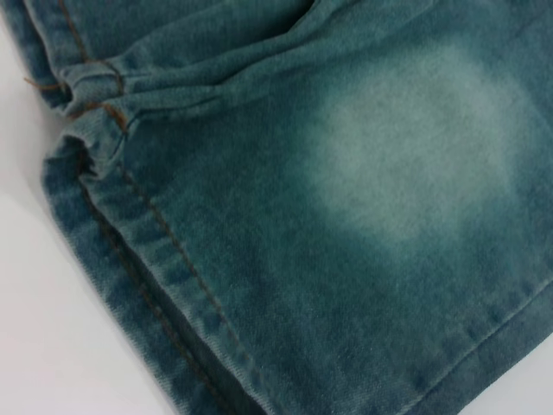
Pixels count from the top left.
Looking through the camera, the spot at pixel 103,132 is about 16.4 cm away.
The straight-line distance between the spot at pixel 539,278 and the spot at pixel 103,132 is 23.1 cm.
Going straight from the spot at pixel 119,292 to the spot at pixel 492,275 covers 18.0 cm.
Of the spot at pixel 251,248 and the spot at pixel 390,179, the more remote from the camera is the spot at pixel 390,179.
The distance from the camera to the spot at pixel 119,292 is 18.1 cm.
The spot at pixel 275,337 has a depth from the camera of 19.9 cm.
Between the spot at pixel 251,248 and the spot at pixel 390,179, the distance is 8.5 cm.
